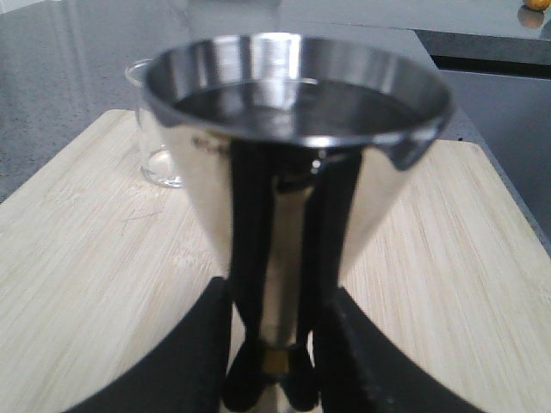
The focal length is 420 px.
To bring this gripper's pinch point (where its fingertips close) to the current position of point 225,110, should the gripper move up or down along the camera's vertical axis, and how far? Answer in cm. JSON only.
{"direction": "up", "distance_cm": 4.9}

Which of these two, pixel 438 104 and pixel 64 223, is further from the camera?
pixel 64 223

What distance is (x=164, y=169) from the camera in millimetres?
253

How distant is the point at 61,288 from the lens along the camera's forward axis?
17.2 centimetres

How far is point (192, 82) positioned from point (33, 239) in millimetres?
151

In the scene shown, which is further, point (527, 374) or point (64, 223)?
point (64, 223)

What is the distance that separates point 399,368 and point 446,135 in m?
0.325

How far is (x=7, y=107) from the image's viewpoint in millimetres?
358

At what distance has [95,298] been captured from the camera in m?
0.170

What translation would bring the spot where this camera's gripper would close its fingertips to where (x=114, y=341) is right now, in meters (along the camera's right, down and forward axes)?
(-0.058, 0.021, 0.037)

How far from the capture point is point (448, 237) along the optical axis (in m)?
0.215

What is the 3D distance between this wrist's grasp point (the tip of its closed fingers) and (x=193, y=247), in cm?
9.0

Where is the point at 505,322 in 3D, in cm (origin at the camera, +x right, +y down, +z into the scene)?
(9.2, 5.3, 17.2)

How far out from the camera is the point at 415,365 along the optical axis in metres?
0.073

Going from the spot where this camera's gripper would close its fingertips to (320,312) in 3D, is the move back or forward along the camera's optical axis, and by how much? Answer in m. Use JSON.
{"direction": "back", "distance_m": 0.023}

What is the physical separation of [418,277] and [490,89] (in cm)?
69.1

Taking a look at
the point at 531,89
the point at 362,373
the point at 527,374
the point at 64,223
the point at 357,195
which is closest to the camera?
the point at 357,195

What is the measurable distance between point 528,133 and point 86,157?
802 millimetres

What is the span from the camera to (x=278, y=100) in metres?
0.093

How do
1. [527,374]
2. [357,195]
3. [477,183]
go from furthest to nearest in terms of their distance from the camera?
[477,183]
[527,374]
[357,195]

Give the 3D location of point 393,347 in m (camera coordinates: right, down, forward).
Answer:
(0.022, 0.029, 0.079)

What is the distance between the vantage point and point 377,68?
9.1 cm

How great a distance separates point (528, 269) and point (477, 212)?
4.3 centimetres

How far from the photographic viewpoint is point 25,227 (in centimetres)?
20.2

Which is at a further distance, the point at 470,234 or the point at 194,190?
the point at 470,234

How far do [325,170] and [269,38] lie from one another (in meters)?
0.048

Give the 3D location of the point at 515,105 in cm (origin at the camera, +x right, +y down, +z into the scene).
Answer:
(43.2, -15.2, 77.5)
